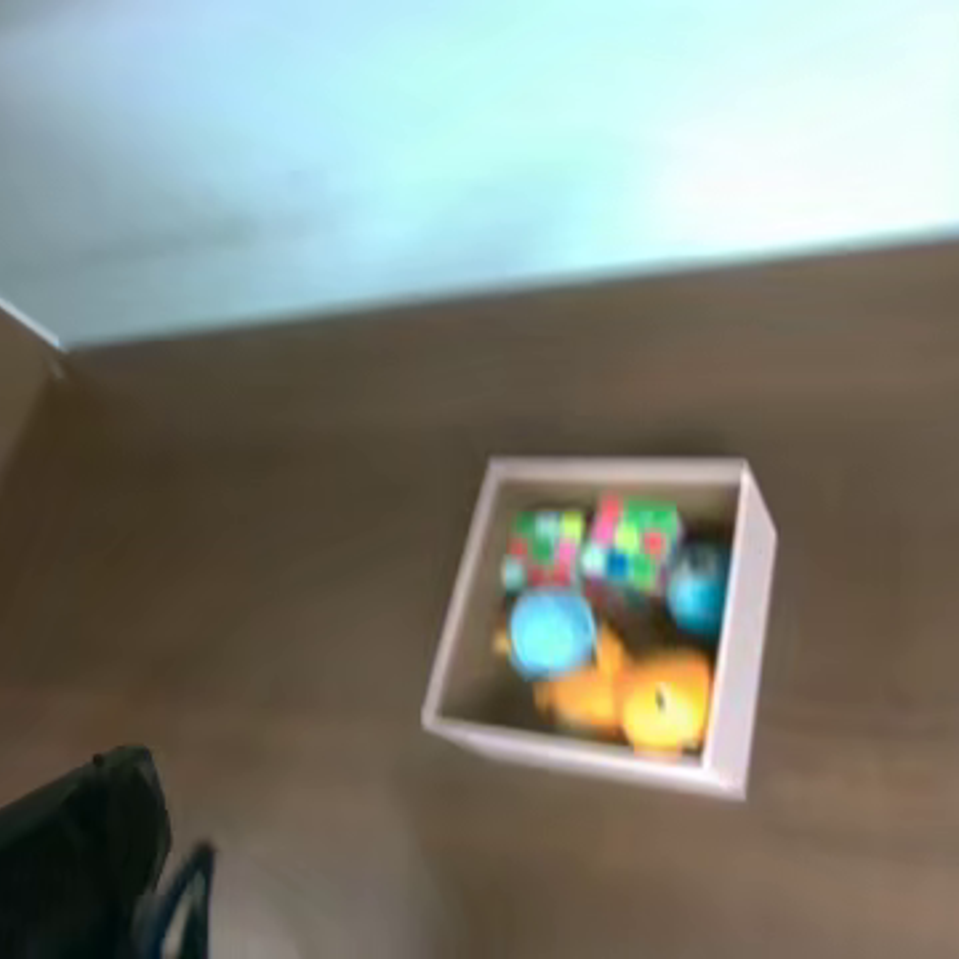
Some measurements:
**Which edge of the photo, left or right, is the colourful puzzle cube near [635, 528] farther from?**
Left

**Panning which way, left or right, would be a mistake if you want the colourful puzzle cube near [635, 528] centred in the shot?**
Left

